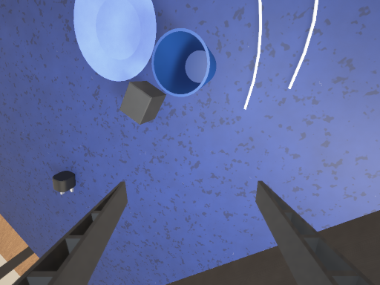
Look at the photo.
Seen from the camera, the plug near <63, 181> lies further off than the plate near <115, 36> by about 13.3 centimetres.
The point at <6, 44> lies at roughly 42.2 centimetres from the camera.
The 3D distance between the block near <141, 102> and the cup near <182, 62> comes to 8.5 centimetres.
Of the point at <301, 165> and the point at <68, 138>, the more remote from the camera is the point at <68, 138>.
